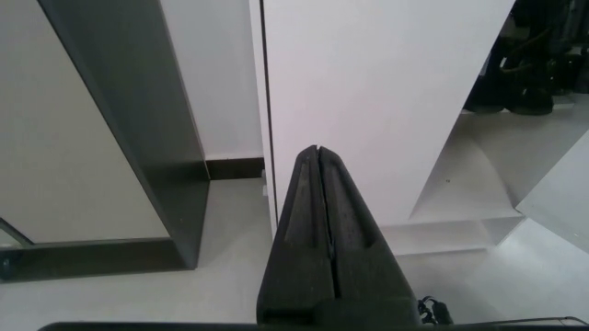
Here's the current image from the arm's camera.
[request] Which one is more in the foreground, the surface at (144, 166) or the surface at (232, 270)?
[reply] the surface at (144, 166)
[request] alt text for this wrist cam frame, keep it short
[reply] Gripper facing a shoe cabinet
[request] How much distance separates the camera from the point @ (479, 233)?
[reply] approximately 49.5 centimeters
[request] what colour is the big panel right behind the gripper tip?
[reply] white
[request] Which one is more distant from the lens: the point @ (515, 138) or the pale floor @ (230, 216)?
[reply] the pale floor
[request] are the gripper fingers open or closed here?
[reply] closed
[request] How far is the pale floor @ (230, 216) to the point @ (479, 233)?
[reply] approximately 43.2 centimeters
